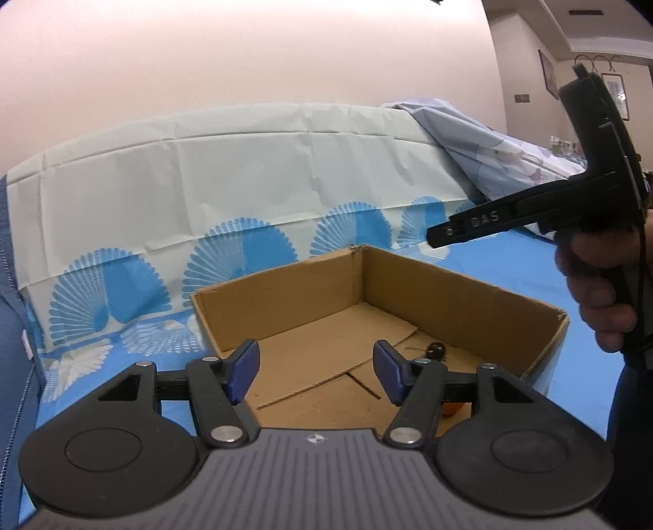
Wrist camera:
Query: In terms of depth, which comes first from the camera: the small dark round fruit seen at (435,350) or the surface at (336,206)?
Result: small dark round fruit seen at (435,350)
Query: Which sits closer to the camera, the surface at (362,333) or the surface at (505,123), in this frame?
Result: surface at (362,333)
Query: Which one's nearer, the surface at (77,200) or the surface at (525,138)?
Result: surface at (77,200)
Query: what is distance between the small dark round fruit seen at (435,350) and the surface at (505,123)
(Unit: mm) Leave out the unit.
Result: 1940
